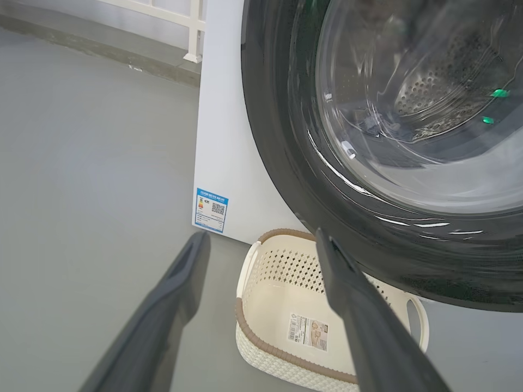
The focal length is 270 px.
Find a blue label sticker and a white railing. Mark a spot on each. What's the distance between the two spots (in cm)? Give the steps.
Blue label sticker: pixel (212, 203), depth ≈ 52.7 cm
White railing: pixel (192, 22), depth ≈ 94.5 cm
Offset in the image plane ≈ 64.6 cm
Depth offset = 94.5 - 52.7 = 41.8 cm
Total distance = √(offset in the image plane² + depth offset²) = √(64.6² + 41.8²) = 76.9 cm
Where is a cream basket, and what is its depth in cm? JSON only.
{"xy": [279, 283], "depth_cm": 54.7}
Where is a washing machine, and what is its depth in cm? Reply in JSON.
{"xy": [410, 117], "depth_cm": 38.2}
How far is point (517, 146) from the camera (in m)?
0.35
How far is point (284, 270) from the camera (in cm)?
53.8
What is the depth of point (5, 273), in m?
0.44
